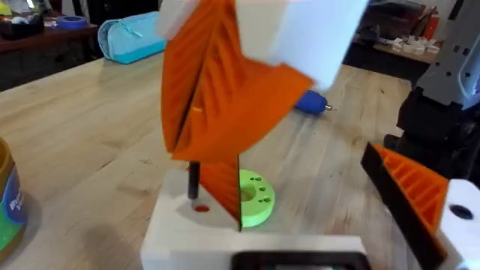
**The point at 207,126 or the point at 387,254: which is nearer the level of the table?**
point at 387,254

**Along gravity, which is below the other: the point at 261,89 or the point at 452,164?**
point at 452,164

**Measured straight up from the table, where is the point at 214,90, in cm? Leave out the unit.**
23.9

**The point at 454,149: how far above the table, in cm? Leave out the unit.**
9.6

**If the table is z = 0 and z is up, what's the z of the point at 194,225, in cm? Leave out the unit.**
21.8

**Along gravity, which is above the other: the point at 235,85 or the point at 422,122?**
point at 235,85

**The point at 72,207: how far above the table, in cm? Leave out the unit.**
0.0

